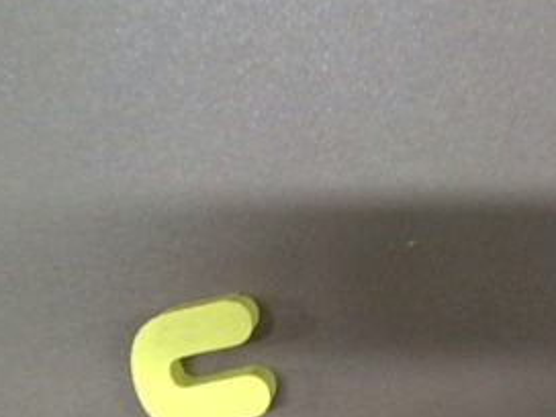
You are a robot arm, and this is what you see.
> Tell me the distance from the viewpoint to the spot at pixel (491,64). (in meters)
Maybe 0.146 m.
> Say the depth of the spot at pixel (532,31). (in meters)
It's 0.144 m away.
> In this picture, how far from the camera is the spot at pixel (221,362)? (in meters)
That's 0.159 m.
